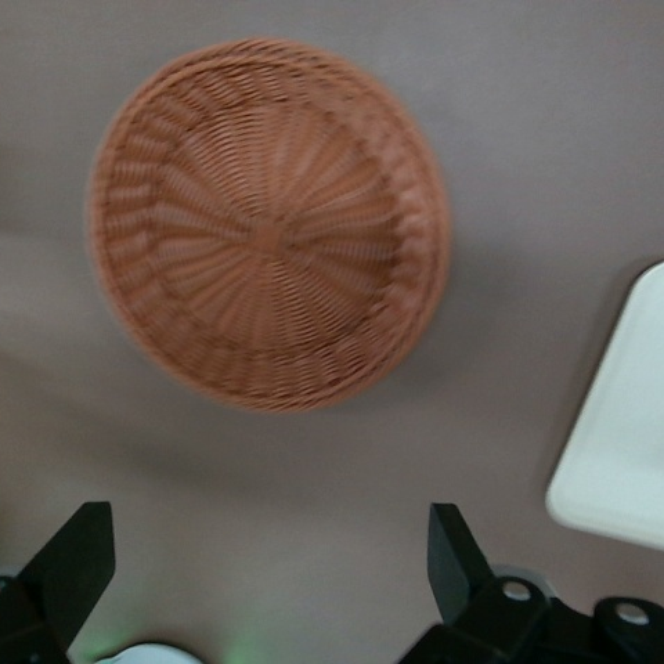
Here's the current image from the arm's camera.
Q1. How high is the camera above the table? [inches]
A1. 18.4 inches

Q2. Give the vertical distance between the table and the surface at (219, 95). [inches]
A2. 0.7 inches

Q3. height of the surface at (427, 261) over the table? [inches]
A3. 1.7 inches

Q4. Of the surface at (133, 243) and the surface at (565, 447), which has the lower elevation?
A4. the surface at (565, 447)

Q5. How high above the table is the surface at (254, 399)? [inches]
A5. 2.1 inches

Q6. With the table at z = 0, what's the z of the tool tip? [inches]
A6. 13.2 inches

